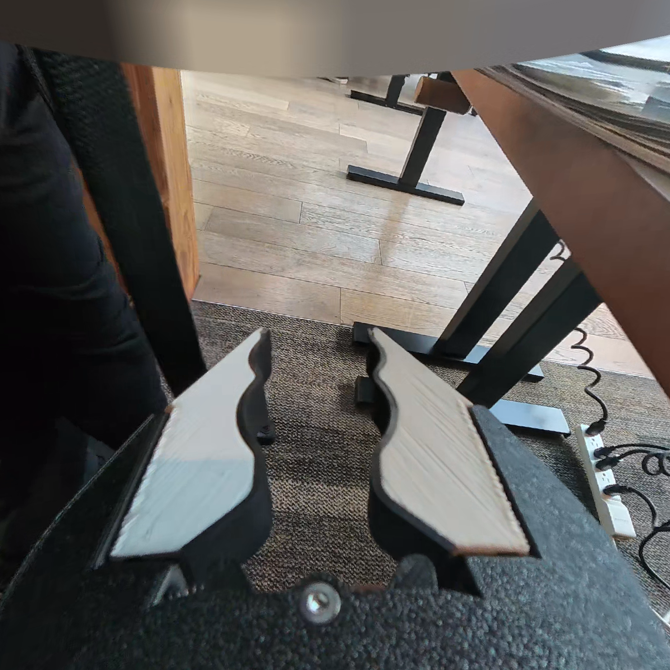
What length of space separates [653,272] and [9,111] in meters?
0.308

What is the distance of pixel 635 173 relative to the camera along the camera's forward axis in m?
0.133

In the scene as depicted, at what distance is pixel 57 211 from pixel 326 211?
4.264 feet

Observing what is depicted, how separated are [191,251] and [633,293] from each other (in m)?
0.945

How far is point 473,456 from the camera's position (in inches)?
3.12

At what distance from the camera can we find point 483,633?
0.150ft

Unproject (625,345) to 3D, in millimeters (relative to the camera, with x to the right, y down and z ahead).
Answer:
(1018, 49, 1330)

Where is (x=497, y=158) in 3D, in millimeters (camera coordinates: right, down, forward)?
(987, -1061, 2399)

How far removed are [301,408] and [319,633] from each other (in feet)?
2.613

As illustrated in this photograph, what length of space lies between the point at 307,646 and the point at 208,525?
2.7 cm

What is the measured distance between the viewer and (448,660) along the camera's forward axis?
0.043 meters

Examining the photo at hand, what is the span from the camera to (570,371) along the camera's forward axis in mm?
1162

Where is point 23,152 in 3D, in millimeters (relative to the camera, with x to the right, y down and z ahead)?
(-199, -114, 237)

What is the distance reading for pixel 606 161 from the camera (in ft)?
0.479

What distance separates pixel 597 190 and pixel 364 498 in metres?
0.688

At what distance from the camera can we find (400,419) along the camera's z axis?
9.0cm

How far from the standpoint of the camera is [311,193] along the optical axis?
1567mm

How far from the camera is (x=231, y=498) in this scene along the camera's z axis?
67 mm
